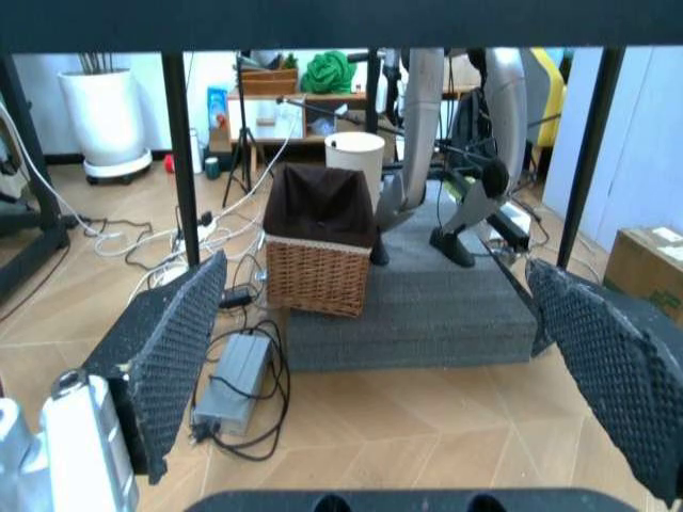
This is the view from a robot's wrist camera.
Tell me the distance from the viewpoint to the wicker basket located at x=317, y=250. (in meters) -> About 0.989 meters
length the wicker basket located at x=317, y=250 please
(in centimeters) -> About 29.3 centimeters
